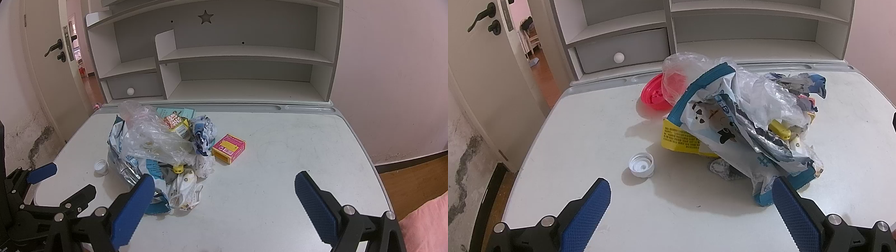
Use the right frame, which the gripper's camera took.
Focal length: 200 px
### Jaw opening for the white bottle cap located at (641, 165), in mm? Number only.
32

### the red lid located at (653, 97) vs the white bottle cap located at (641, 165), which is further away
red lid

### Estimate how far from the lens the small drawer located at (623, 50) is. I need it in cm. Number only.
42.0

